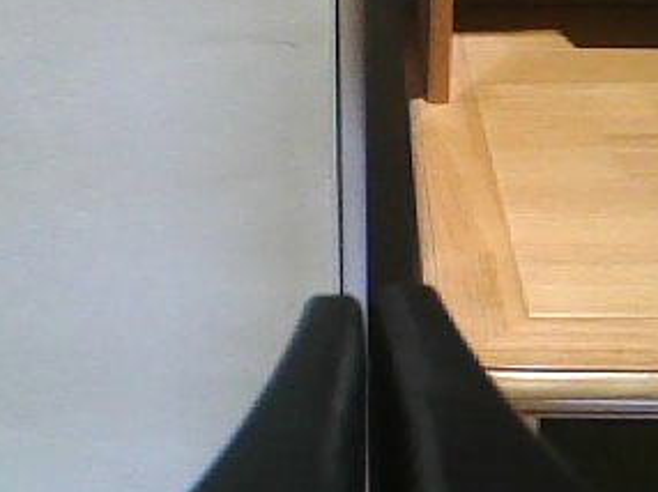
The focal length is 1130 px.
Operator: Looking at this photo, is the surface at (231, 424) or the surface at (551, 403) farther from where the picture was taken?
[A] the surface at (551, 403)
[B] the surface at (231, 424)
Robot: B
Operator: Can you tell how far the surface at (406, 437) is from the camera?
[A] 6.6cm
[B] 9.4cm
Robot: B
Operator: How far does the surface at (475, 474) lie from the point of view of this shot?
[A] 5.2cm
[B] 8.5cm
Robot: B
